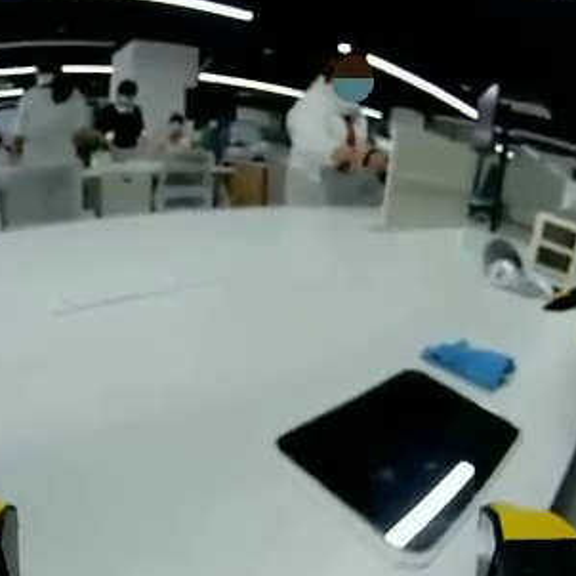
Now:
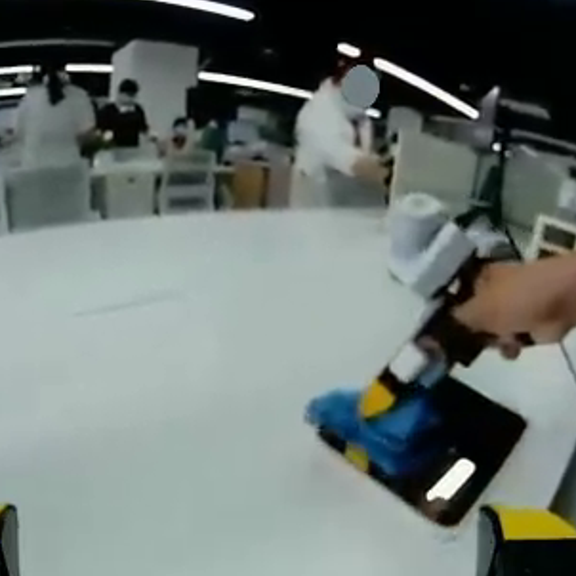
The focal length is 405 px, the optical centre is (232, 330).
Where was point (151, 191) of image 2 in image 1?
[147, 191]
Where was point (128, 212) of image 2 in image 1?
[123, 211]
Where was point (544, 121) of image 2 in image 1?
[545, 121]
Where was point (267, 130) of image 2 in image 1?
[269, 132]
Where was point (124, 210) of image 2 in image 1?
[119, 209]
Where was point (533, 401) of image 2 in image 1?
[530, 407]
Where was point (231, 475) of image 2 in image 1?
[185, 487]
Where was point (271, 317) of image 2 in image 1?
[250, 317]
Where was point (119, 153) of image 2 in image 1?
[117, 154]
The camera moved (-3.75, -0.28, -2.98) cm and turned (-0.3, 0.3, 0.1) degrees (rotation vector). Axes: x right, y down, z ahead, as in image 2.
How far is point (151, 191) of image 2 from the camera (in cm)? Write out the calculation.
In image 1: (147, 191)
Lens distortion: too large to triangulate
Estimated depth ≈ 304.3 cm
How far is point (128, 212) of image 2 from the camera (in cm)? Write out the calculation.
In image 1: (123, 211)
Lens distortion: too large to triangulate
Estimated depth ≈ 303.8 cm
